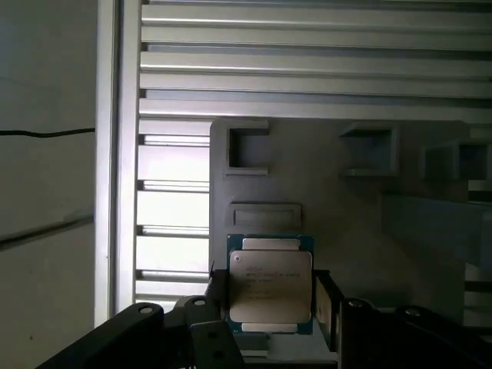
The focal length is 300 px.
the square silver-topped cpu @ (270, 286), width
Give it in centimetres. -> 4.2
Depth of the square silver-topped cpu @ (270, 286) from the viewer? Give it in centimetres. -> 15.5
